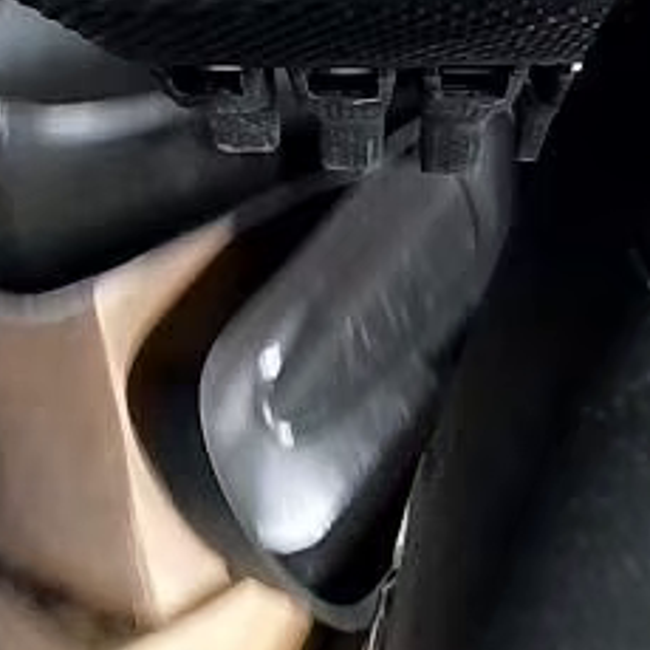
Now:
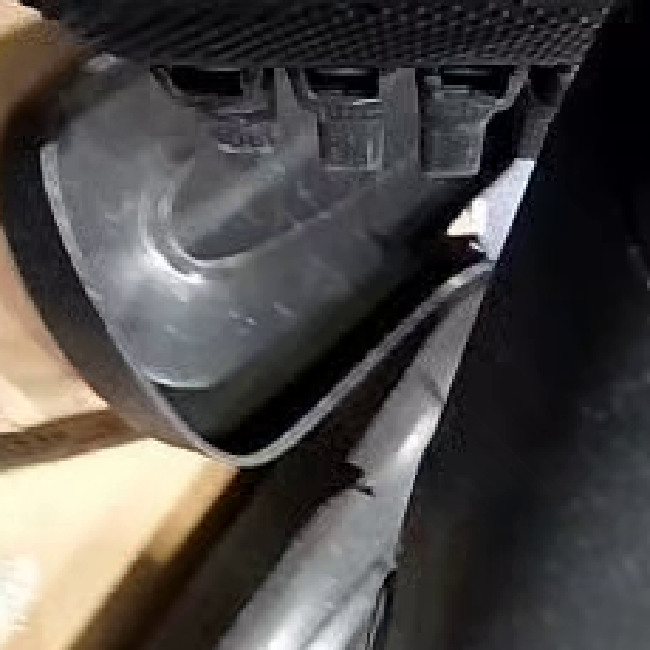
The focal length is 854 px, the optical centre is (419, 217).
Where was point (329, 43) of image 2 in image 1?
on the gripper
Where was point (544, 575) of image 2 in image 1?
on the gripper
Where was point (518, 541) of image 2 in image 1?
on the gripper
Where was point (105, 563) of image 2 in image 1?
out of view
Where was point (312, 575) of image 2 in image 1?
out of view
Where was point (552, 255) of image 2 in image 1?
on the gripper
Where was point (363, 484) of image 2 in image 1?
hidden
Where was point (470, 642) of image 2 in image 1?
on the gripper
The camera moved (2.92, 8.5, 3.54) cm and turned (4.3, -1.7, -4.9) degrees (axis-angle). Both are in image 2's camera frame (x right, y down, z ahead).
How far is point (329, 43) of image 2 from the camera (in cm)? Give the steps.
Same point in image 1: it moves with the camera, so can't triangulate
Depth ≈ 8.7 cm
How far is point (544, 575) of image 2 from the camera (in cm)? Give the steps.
Same point in image 1: it moves with the camera, so can't triangulate
Depth ≈ 6.5 cm
